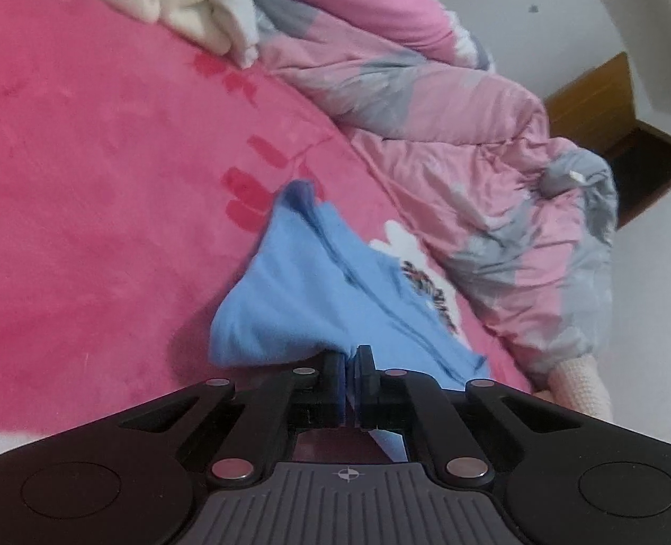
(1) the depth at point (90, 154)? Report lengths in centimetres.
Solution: Approximately 17.3 cm.
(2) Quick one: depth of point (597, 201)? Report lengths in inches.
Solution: Approximately 31.4 in.
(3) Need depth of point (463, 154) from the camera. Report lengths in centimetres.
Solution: Approximately 70.3 cm.
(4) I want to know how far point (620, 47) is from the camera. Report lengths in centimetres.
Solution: Approximately 190.6 cm.
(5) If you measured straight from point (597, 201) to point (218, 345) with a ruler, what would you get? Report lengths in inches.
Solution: Approximately 37.6 in.
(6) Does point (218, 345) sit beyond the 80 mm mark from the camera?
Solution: Yes.
